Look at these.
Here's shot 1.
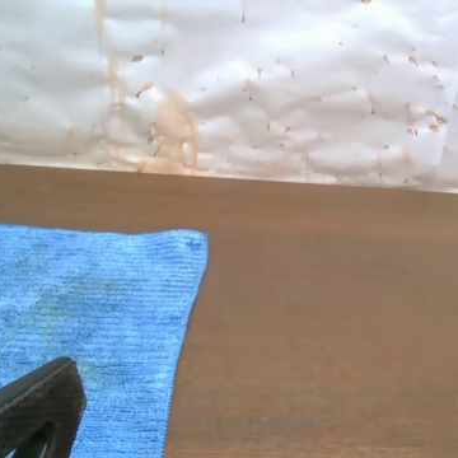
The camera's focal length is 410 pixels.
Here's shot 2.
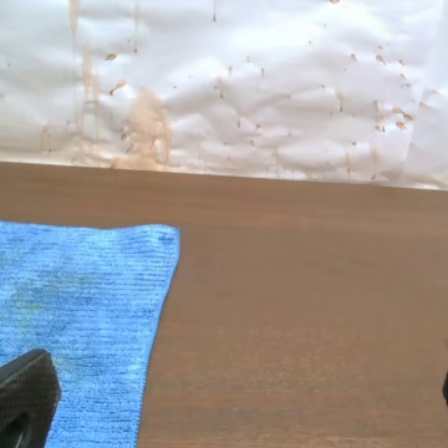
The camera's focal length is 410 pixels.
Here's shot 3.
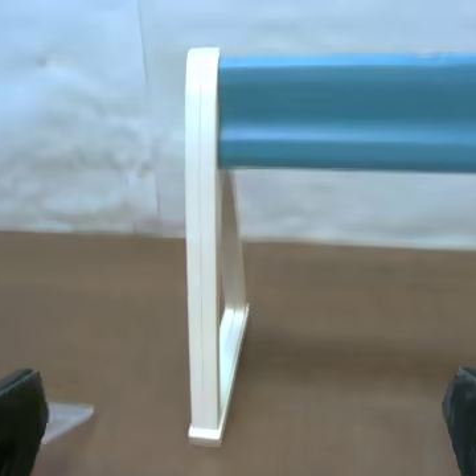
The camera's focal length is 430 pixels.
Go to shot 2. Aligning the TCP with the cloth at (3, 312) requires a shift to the left.
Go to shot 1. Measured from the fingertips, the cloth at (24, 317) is 32 cm away.
